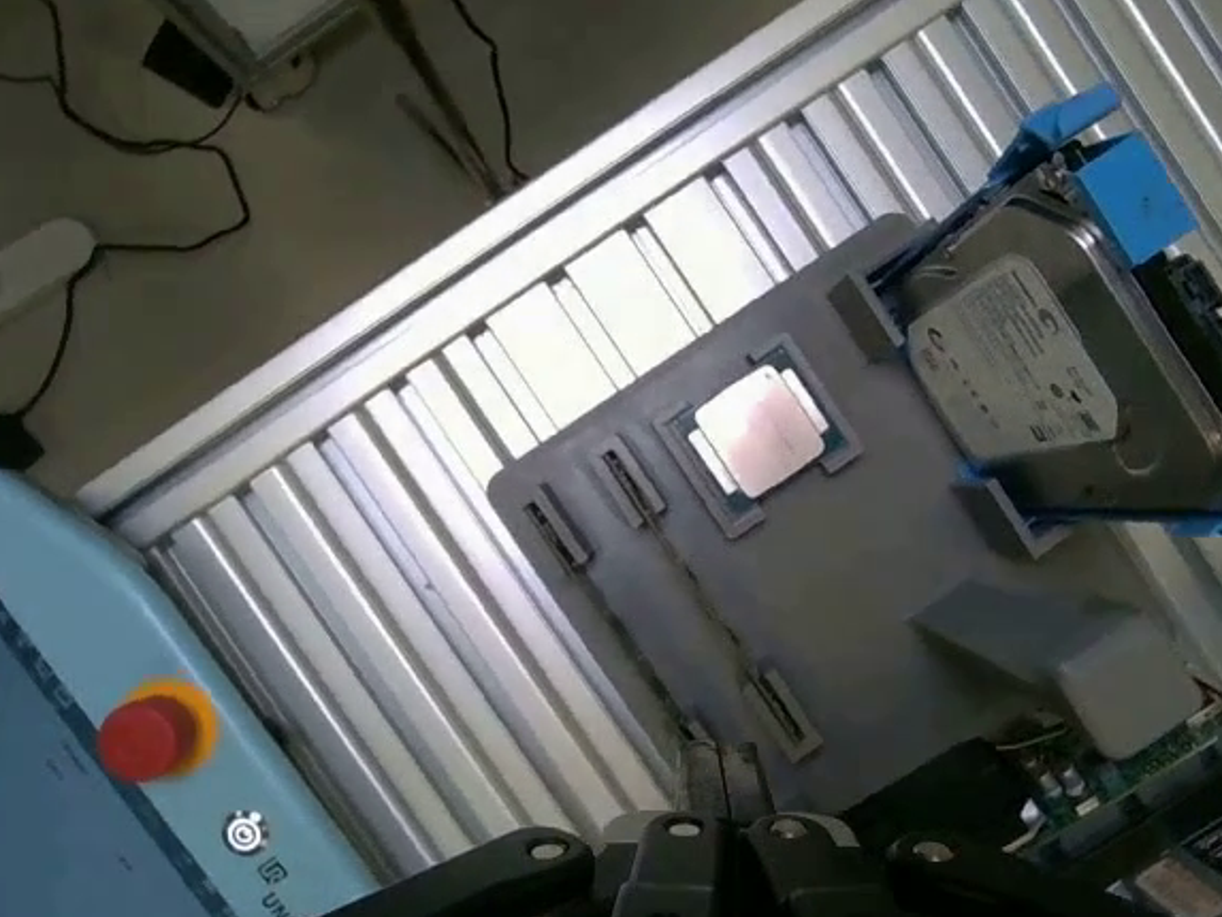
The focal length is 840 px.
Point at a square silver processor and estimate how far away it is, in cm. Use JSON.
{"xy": [762, 429], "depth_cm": 33.0}
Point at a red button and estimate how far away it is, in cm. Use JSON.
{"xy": [146, 743], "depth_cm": 29.4}
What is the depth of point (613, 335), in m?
0.350
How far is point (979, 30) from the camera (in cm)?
34.9
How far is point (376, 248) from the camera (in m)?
1.205
